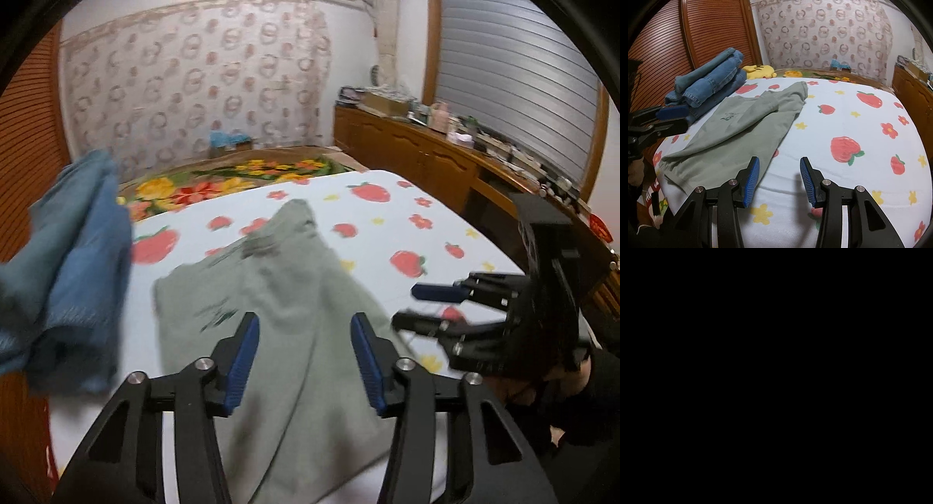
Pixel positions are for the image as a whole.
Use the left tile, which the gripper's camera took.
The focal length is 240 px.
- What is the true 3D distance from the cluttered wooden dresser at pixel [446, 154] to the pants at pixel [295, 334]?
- 1452 mm
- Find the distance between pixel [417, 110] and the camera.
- 1466 mm
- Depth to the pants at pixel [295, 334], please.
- 200 mm
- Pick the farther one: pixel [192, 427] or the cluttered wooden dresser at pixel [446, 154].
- The cluttered wooden dresser at pixel [446, 154]
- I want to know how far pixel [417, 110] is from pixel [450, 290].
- 1906 mm
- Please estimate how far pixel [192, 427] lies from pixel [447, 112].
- 1912 mm
